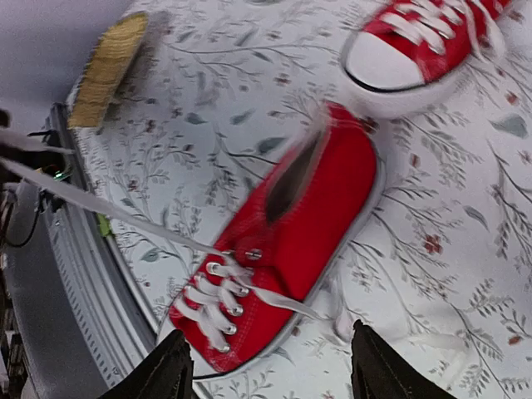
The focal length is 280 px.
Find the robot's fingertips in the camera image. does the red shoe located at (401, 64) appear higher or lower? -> Higher.
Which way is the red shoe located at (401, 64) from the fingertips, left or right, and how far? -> 8.7 cm to the right.
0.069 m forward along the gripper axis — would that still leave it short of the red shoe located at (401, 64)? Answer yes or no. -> Yes.
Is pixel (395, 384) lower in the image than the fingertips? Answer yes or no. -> Yes.
